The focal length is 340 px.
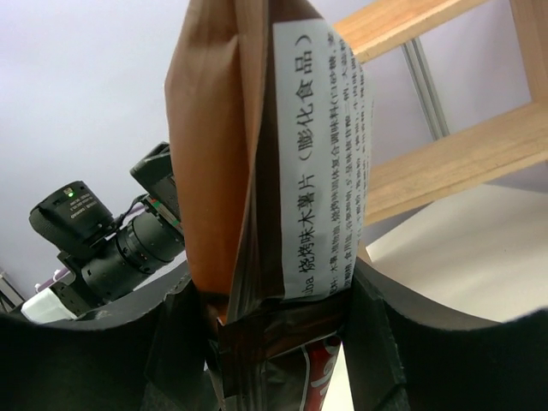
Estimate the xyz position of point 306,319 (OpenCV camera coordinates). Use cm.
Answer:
(0.9, 3.3, 10.1)

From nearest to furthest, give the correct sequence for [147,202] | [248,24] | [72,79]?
[248,24] < [147,202] < [72,79]

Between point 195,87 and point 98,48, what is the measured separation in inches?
27.62

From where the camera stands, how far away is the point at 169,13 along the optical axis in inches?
25.91

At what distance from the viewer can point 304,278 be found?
9.4 cm

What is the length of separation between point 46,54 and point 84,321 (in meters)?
0.727

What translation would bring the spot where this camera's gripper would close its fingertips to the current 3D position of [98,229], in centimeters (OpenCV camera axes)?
(-17.4, 0.0, 17.7)

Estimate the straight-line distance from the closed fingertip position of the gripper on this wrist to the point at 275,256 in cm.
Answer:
6.1

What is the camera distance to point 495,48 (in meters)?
0.636

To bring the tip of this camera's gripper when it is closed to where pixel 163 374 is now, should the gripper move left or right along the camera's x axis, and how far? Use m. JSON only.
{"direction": "left", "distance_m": 0.026}

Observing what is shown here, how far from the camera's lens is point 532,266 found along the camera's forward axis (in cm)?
54.7

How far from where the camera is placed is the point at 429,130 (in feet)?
2.876

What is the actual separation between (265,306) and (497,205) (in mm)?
805

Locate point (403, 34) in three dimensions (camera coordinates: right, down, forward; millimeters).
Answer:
(151, -209, 397)

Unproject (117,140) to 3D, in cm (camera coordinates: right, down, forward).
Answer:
(-32.1, -13.8, 67.0)

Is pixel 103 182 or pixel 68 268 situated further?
pixel 103 182

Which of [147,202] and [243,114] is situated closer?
[243,114]

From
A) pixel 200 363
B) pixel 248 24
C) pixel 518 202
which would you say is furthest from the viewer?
pixel 518 202

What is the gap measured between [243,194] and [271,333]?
44 mm

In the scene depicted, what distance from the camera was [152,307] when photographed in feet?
0.263

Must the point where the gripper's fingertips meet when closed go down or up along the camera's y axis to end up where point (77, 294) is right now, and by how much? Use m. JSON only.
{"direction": "down", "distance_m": 0.068}

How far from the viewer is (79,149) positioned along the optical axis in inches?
25.67

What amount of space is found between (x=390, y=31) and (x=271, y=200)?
44.9 centimetres

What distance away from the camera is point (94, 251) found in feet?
1.092

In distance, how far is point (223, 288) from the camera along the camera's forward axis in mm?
93

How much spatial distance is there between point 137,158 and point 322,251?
2.225 ft

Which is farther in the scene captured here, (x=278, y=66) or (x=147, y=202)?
(x=147, y=202)
